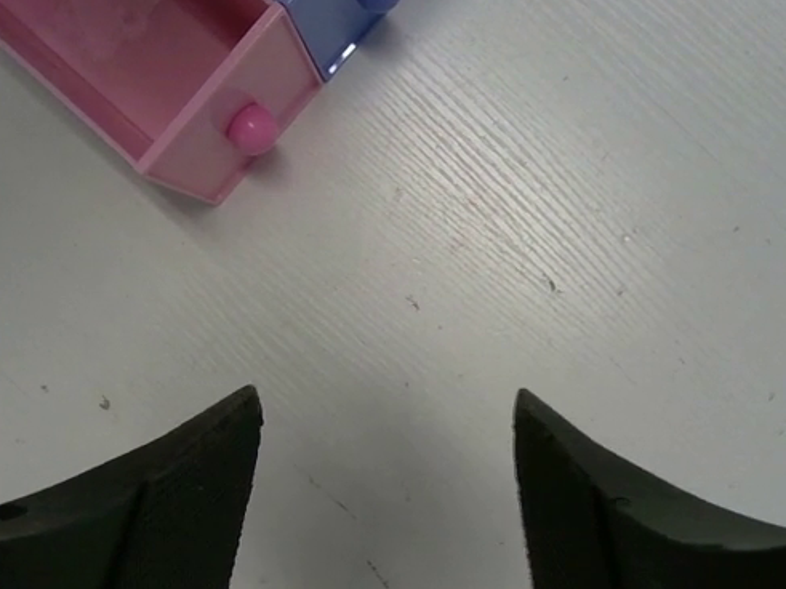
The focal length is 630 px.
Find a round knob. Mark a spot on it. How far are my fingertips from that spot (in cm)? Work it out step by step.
Where the fingertips would meet: at (385, 402), depth: about 14.9 cm
Round knob: at (253, 130), depth: about 24.1 cm
Forward = object depth - fingertip depth = 24.1 - 14.9 = 9.2 cm
Right of the fingertips: about -5.5 cm
Down from the fingertips: about -9.5 cm
Straight-line distance = sqrt(forward^2 + right^2 + down^2) = sqrt(9.2^2 + (-5.5)^2 + (-9.5)^2) = 14.3 cm
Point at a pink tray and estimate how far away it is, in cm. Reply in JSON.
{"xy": [149, 34], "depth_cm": 27.9}
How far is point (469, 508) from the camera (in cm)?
28.6
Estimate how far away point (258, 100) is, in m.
0.240
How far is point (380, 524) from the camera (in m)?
0.288
